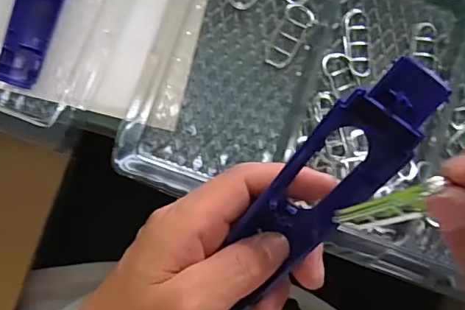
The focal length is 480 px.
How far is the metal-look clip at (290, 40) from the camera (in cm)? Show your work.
Opposite edges: (305, 6), (273, 68)
Real size ~ 5.3 cm
Size in the image = sqrt((305 - 273)**2 + (68 - 6)**2) = 70 px
Depth = focal length * real size / size in the image = 480 * 5.3 / 70 = 36.3 cm
